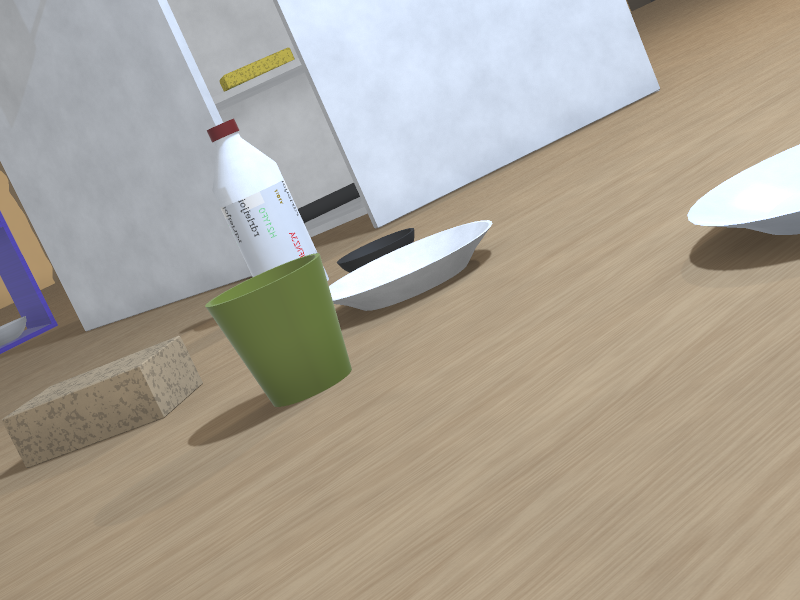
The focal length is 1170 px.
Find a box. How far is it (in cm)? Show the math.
Position in the image: (103, 402)
Edge pixels: (11, 439), (195, 367)
Span in pixels = sqrt((195 - 11)^2 + (439 - 367)^2) = 198 px
Real span: about 14.8 cm
Distance = focal length * real span / span in pixels = 1170 * 14.8 / 198 = 87.5 cm
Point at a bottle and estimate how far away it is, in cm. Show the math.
Position in the image: (256, 203)
Edge pixels: (221, 209), (284, 181)
Span in pixels = sqrt((284 - 221)^2 + (209 - 181)^2) = 69 px
Real span: about 6.8 cm
Distance = focal length * real span / span in pixels = 1170 * 6.8 / 69 = 115.3 cm
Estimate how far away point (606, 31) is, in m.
1.534
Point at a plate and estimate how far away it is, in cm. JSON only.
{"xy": [407, 264], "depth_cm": 99.2}
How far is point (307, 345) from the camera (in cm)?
71.1
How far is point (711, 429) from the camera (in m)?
0.408
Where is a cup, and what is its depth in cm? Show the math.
Position in the image: (285, 330)
Edge pixels: (241, 357), (335, 310)
Span in pixels = sqrt((335 - 241)^2 + (357 - 310)^2) = 105 px
Real span: about 6.5 cm
Distance = focal length * real span / span in pixels = 1170 * 6.5 / 105 = 72.4 cm
